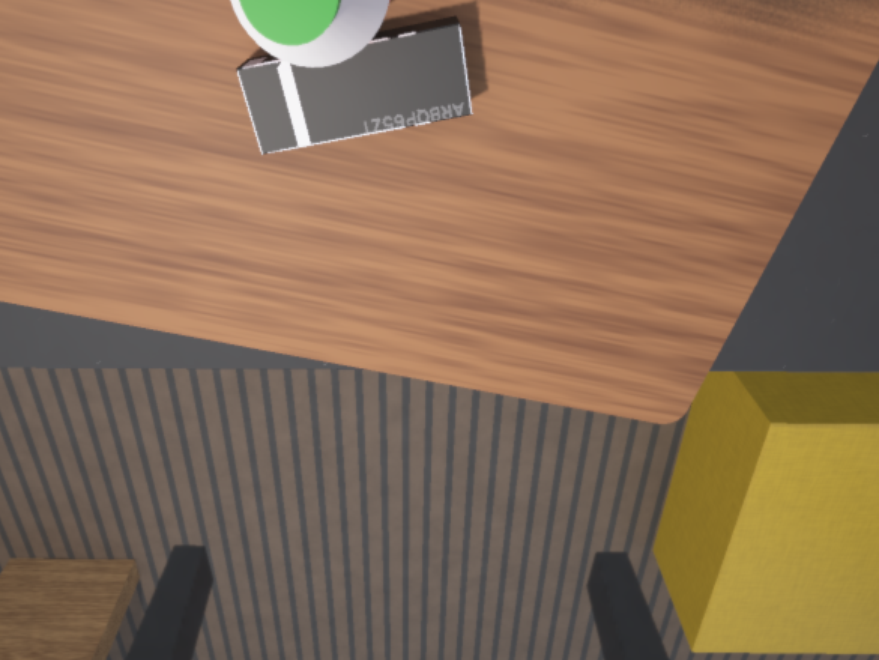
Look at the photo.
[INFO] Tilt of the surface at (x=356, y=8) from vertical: 28 degrees
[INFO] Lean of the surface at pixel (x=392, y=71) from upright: 90 degrees
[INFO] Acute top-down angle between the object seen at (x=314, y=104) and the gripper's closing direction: 11 degrees
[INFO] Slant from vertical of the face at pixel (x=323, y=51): 28 degrees
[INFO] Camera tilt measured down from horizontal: 58 degrees
